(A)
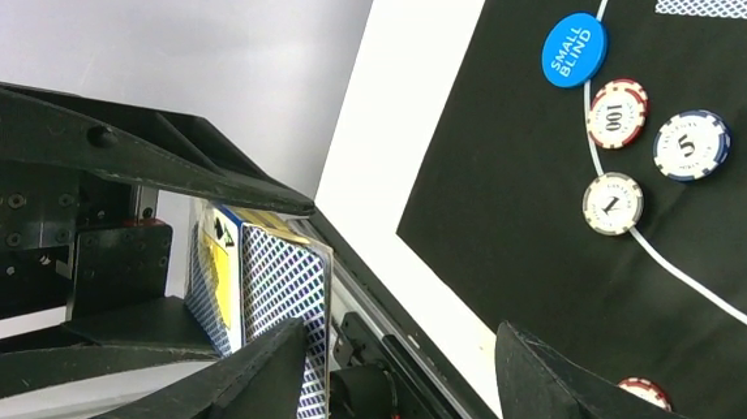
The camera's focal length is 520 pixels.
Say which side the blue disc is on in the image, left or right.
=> right
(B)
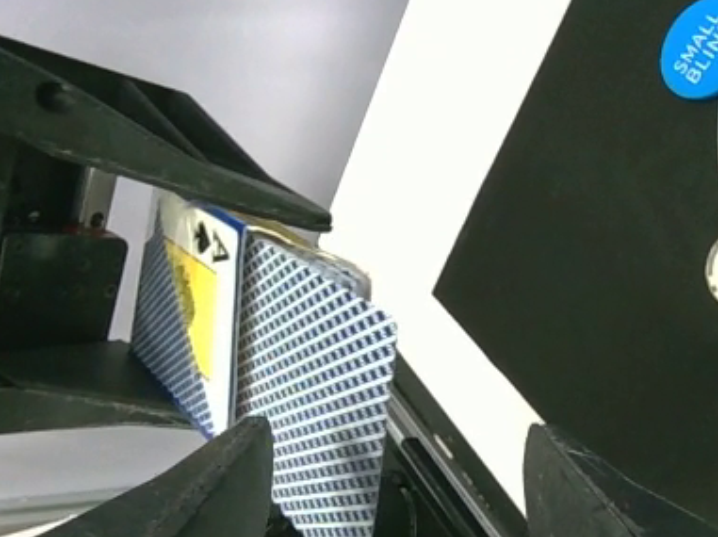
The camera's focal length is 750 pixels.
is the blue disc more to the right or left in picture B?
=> right
